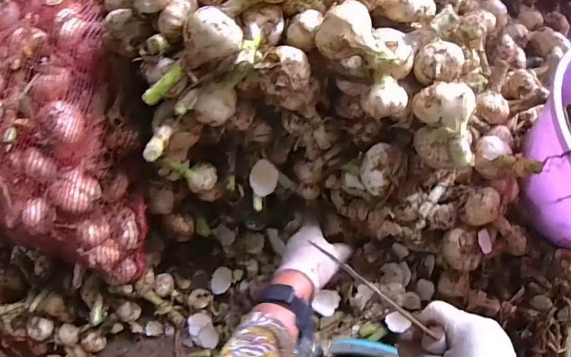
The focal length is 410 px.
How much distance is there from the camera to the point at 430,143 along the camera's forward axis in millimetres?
431

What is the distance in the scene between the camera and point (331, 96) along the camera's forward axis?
19.43 inches

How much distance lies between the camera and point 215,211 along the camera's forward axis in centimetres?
57.3

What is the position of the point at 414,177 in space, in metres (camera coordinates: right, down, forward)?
(0.160, -0.004, 0.492)

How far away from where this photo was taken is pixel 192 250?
635 mm

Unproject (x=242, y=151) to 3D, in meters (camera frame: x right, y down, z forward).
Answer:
(-0.054, -0.034, 0.505)

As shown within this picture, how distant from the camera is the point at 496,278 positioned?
1.801 ft

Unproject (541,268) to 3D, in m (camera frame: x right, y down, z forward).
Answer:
(0.384, 0.127, 0.514)

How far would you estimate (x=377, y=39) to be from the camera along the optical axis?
396 mm

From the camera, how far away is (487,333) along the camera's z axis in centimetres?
28.2

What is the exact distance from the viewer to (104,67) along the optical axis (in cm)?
41.8

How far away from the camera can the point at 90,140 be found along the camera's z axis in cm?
41.2
